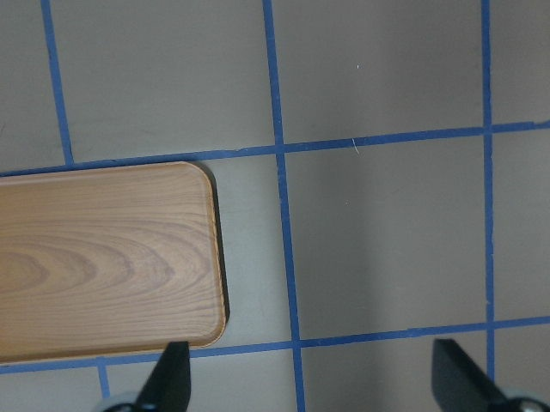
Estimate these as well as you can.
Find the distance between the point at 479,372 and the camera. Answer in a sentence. It's roughly 121 millimeters from the lens.
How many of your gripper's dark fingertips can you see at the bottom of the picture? Two.
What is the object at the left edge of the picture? It is a brown wood-grain tray with rounded corners.
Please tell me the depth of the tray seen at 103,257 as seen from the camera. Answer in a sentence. I'd estimate 473 millimeters.
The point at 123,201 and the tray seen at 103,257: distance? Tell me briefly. About 73 millimeters.
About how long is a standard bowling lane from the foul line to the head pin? It is about 18.3 metres, or 60 feet, long.
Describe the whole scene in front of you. I'm looking down at a grey surface marked into a grid with blue lines. A flat wood-grain tray with nothing on it lies partly in view on the left, and the dark tips of my gripper show along the bottom edge. The rest of the surface is mostly clear.
